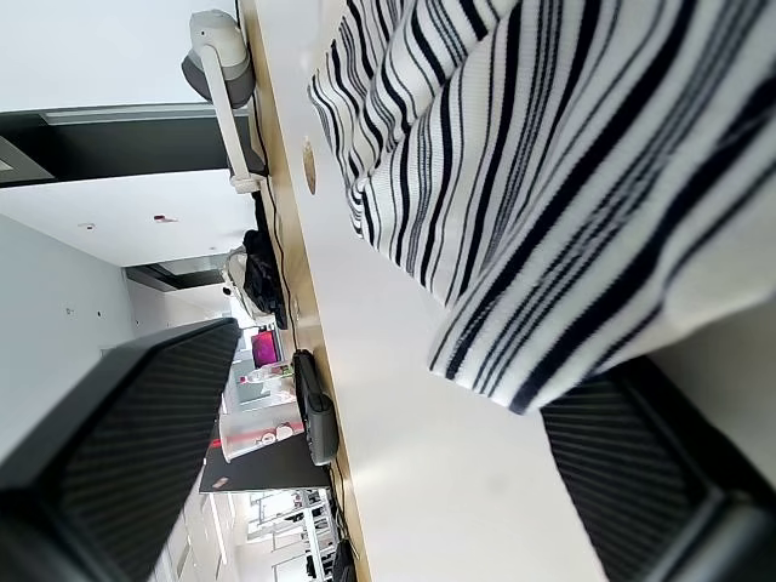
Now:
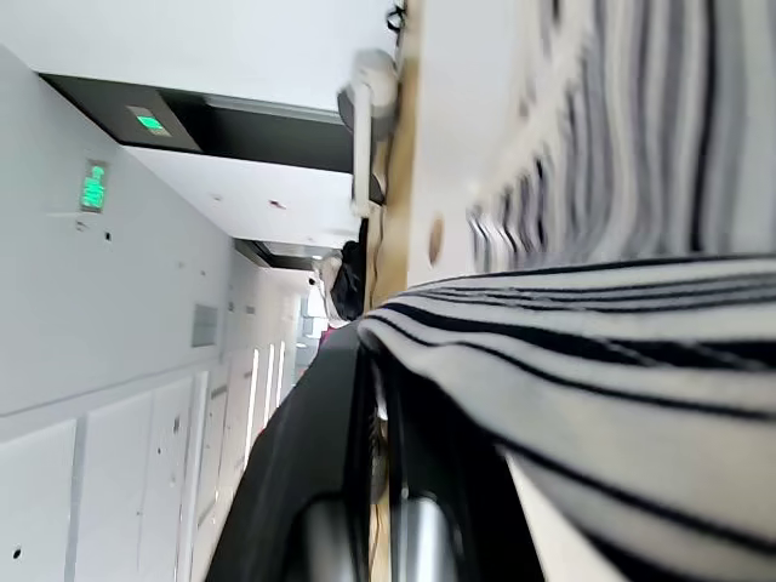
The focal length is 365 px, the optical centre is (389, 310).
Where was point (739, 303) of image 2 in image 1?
moved
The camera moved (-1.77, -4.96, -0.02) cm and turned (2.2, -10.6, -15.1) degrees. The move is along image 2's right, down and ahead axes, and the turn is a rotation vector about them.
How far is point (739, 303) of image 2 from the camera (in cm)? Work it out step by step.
Same point in image 1: it moved, so can't triangulate
Estimated depth: about 7.0 cm
